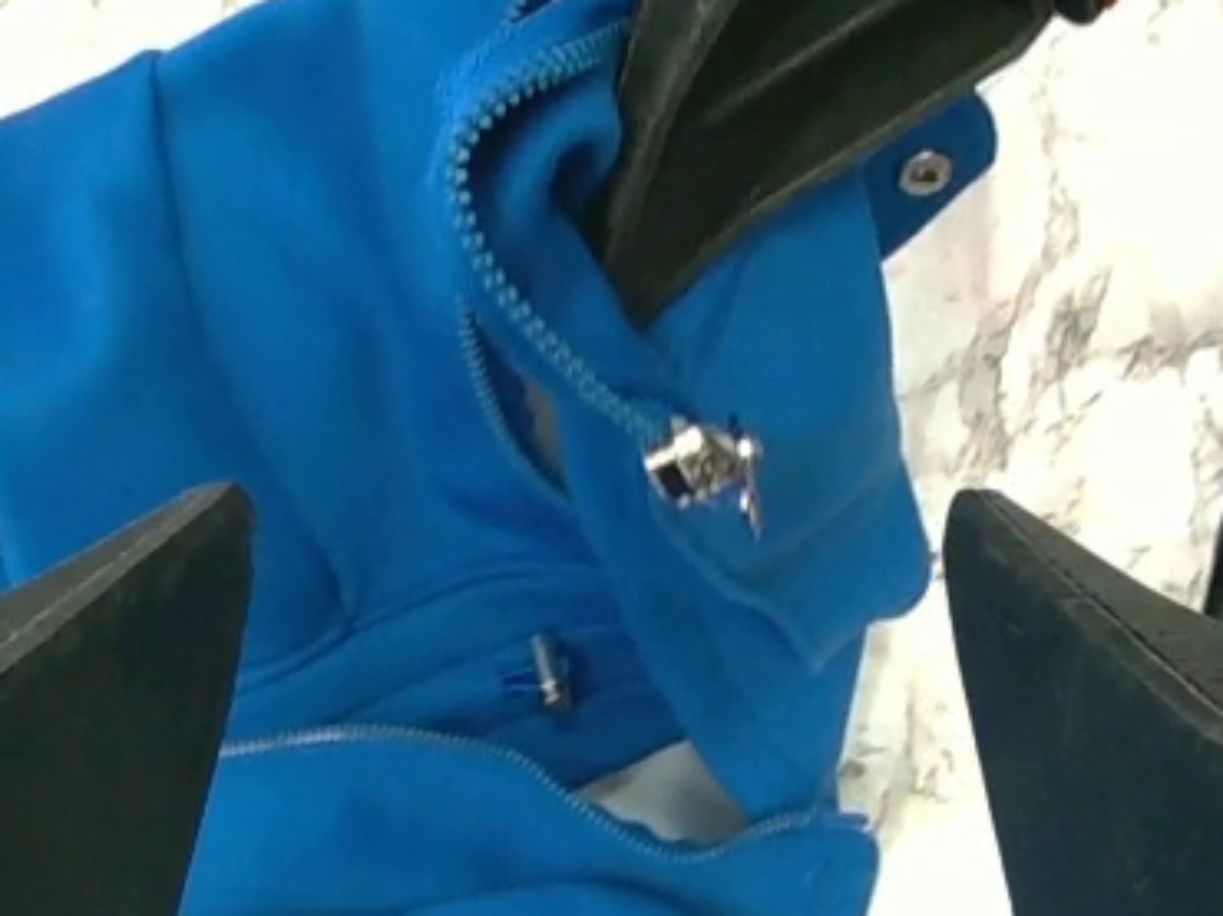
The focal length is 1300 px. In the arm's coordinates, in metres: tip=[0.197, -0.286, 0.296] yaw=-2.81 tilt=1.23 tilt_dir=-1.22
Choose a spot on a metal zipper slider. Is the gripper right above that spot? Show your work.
Metal zipper slider: pixel (705, 464)
Spot straight below the gripper: (693, 721)
Offset right in the image ≈ 0.012 m
Offset up in the image ≈ 0.011 m
Image right, in the arm's axes = (cos(yaw), sin(yaw)) = (cos(-2.81), sin(-2.81)) = (-0.946, -0.326)
Image up, in the arm's axes = (-sin(yaw), cos(yaw)) = (0.326, -0.946)
Move = offset right · image right + offset up · image up = 0.012 · (-0.946, -0.326) + 0.011 · (0.326, -0.946) = (-0.008, -0.014) m
New position = tip + move = (0.197, -0.286) + (-0.008, -0.014) = (0.189, -0.300) m
Length of the move = √((-0.008)² + (-0.014)²) = 0.016 m
Lined up (within 0.02 m)? 0.016 < 0.02, so yes
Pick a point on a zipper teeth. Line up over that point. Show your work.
Zipper teeth: pixel (309, 735)
Spot straight below the gripper: (693, 721)
Offset right in the image ≈ -0.098 m
Offset up in the image ≈ -0.009 m
Image right, in the arm's axes = (cos(yaw), sin(yaw)) = (cos(-2.81), sin(-2.81)) = (-0.946, -0.326)
Image up, in the arm's axes = (-sin(yaw), cos(yaw)) = (0.326, -0.946)
Move = offset right · image right + offset up · image up = -0.098 · (-0.946, -0.326) + (-0.009) · (0.326, -0.946) = (0.090, 0.040) m
New position = tip + move = (0.197, -0.286) + (0.090, 0.040) = (0.287, -0.246) m
Length of the move = √(0.090² + 0.040²) = 0.098 m
Lined up before moving (within 0.02 m)? 0.098 ≥ 0.02, so no
